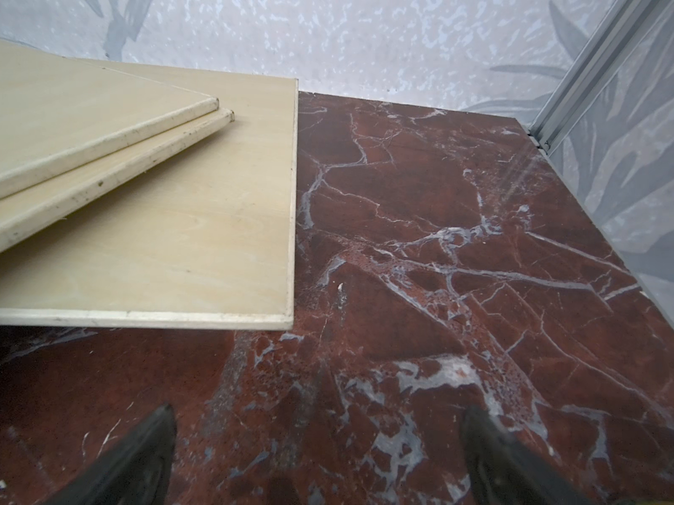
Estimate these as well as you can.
tool tip to the pale wooden board at (23, 112) = 215 millimeters
